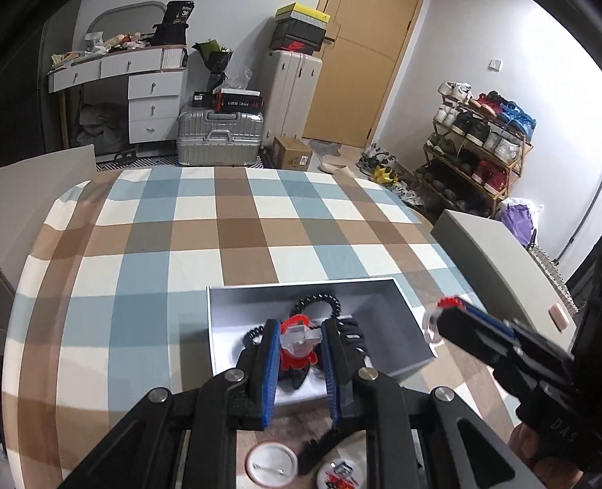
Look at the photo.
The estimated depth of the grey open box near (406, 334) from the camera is 22.1 centimeters.
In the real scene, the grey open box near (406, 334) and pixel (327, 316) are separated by 8.3 centimeters, point to point.
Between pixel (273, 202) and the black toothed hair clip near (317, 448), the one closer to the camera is the black toothed hair clip near (317, 448).
